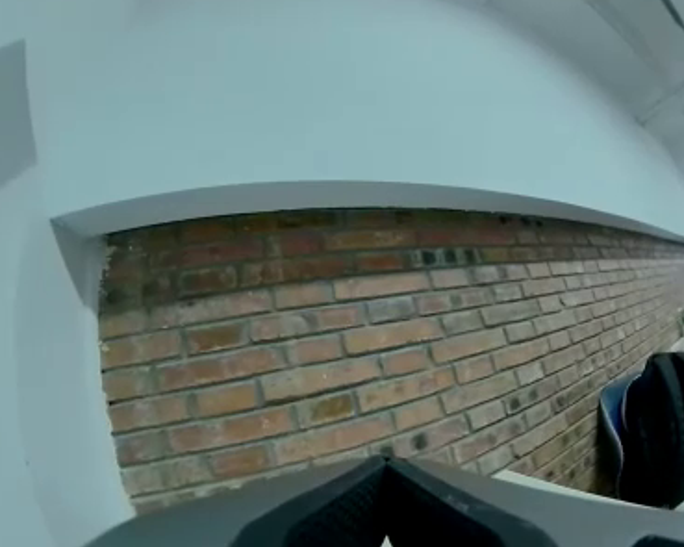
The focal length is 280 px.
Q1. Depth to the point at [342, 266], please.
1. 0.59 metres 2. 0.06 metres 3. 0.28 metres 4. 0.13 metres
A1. 1. 0.59 metres

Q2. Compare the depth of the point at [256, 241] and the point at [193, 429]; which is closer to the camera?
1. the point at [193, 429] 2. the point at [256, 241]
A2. 1. the point at [193, 429]

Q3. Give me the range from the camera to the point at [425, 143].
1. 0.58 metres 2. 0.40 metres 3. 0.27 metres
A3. 1. 0.58 metres

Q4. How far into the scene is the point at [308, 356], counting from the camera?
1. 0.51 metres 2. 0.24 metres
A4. 1. 0.51 metres

